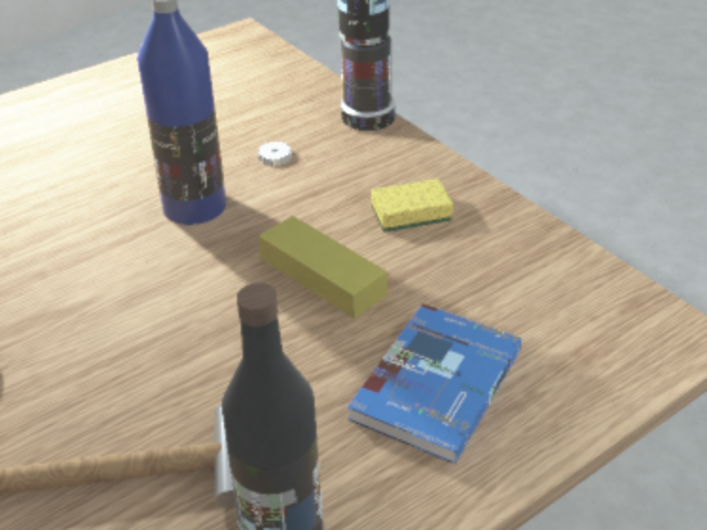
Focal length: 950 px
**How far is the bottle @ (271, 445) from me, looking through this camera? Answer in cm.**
77.1

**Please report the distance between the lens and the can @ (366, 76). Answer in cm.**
139.3

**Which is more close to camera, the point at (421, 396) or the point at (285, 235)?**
point at (421, 396)

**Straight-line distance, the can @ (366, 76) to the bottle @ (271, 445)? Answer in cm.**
75.6

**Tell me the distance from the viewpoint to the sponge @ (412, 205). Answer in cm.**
126.0

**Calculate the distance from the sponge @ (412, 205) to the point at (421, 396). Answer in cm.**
32.6

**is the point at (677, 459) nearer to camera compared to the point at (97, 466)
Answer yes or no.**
No

